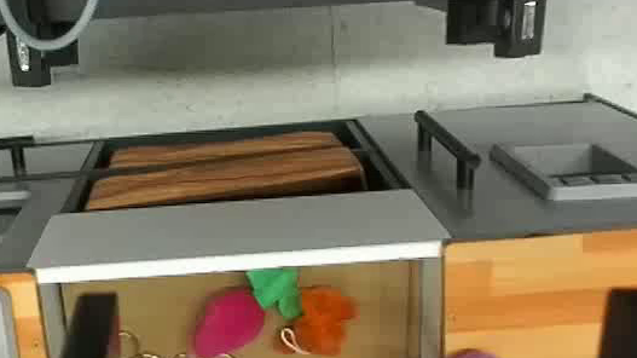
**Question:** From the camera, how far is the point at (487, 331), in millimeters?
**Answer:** 721

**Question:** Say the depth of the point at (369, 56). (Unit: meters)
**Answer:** 1.217

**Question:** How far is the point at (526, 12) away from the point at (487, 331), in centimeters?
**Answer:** 32.0

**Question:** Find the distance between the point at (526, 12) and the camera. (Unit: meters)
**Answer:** 0.478

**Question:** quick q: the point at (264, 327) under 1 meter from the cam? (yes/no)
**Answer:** Yes.

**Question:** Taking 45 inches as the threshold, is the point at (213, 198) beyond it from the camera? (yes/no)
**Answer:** No.

